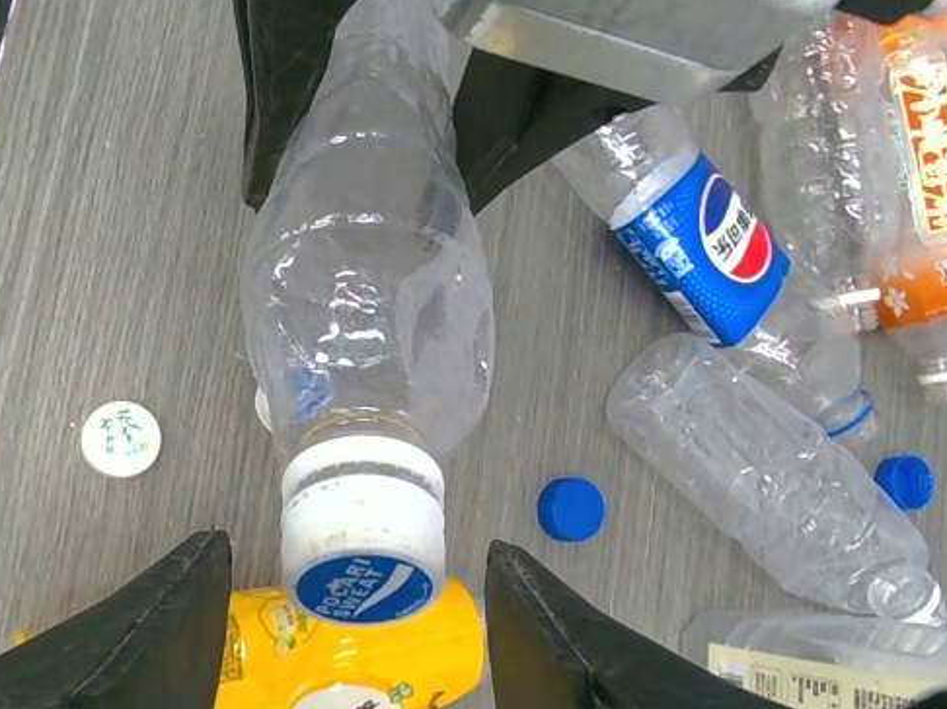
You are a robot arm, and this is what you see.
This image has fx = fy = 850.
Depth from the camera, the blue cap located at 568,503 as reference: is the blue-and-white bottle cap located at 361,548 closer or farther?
closer
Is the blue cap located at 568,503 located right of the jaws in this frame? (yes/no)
yes
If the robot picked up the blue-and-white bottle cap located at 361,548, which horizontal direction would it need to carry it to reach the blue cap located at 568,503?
right
